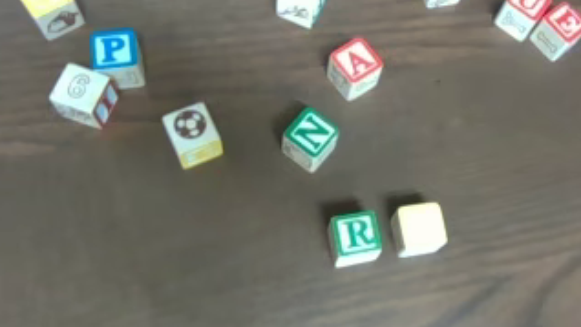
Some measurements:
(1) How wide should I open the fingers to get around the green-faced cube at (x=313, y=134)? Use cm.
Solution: About 3.3 cm.
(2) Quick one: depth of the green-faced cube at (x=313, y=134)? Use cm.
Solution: About 41.5 cm.
